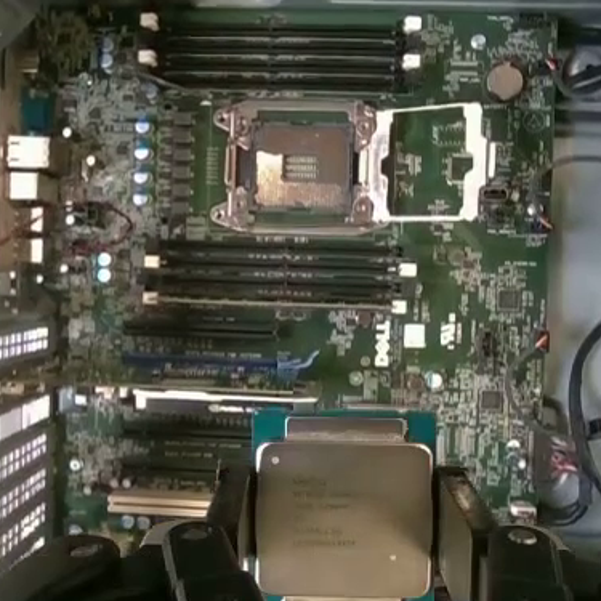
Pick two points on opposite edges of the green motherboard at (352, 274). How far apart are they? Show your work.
True span ≈ 28.6 cm
Opposite edges: (55, 274), (545, 274)
Apparent span = 545 - 55 = 490 px
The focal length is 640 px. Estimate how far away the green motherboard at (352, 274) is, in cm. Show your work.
Distance = focal length · true span / apparent span = 640 · 28.6 / 490 = 37.4 cm
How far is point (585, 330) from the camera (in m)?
0.38
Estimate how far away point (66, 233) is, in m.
0.37
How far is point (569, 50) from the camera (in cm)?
37.6
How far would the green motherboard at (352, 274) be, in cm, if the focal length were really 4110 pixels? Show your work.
Distance = focal length · true span / apparent span = 4110 · 28.6 / 490 = 239.9 cm
